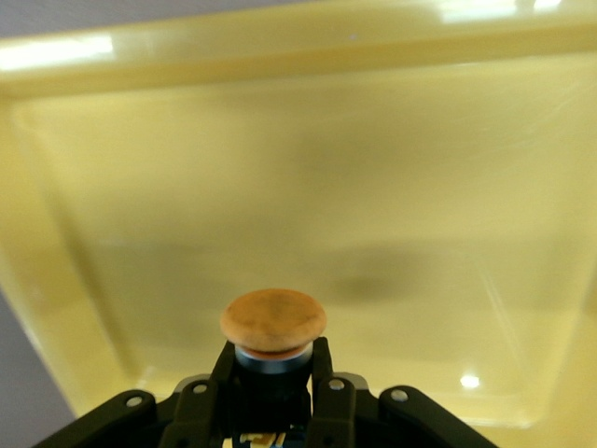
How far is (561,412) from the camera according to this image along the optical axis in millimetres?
206

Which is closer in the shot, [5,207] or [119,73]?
[119,73]

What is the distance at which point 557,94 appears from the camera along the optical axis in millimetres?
139

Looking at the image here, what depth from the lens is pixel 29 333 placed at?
8.44 inches

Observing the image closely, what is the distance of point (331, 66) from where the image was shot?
5.66 inches

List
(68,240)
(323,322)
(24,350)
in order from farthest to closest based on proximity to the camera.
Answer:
(24,350), (68,240), (323,322)

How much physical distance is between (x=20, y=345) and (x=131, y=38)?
25.6 cm

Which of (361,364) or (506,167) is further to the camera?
(361,364)

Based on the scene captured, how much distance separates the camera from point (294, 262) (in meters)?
0.196

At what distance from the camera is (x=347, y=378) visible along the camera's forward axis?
0.128 metres

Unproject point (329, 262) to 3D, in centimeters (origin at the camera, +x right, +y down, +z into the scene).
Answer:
(1.5, 2.0, 19.2)

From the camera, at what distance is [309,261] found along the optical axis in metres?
0.194

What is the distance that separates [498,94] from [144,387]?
293mm

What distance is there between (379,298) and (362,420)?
3.83 inches

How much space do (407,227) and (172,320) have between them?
0.158 metres

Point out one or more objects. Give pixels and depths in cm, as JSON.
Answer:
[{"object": "yellow button", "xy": [274, 320], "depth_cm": 12.8}]

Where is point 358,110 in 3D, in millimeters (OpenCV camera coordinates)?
(25, -49, 154)

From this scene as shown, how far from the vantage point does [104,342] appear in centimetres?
24.6
